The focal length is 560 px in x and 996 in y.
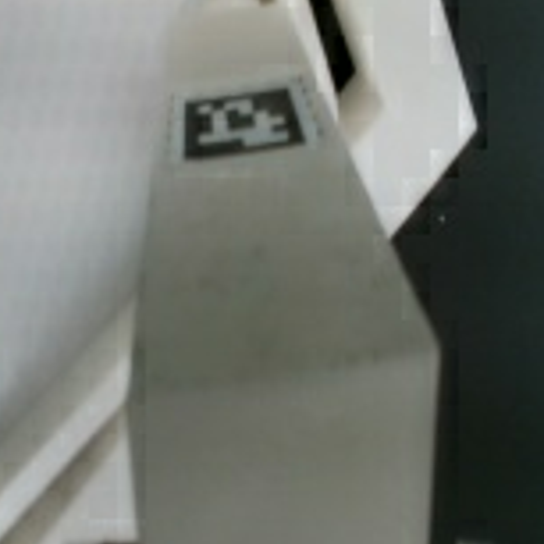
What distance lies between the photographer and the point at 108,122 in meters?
0.171

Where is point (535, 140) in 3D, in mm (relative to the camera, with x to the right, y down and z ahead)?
(88, -25, 196)

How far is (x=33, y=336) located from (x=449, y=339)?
144 mm

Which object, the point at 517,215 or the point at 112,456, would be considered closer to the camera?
the point at 112,456

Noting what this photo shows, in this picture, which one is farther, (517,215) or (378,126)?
(517,215)

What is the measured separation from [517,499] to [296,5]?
0.482ft

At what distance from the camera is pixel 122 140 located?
0.566 feet

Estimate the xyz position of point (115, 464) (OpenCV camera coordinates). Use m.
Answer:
(-0.047, 0.032, 0.166)

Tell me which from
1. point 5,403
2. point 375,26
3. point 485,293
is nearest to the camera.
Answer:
point 375,26

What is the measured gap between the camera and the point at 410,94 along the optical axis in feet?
0.511

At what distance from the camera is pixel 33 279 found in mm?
177

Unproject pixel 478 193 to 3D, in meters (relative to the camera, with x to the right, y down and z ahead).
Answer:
(0.070, -0.015, 0.197)

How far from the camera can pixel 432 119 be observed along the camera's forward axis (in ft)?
0.519

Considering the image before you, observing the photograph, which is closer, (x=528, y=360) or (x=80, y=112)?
(x=80, y=112)

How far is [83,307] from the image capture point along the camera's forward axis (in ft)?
0.593

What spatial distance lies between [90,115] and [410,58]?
0.308ft

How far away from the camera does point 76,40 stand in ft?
0.540

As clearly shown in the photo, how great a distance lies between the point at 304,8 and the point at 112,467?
0.093 m

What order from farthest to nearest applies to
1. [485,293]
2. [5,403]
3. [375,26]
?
[485,293] → [5,403] → [375,26]

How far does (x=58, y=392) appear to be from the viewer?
179 mm

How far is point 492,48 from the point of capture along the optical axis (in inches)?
7.35
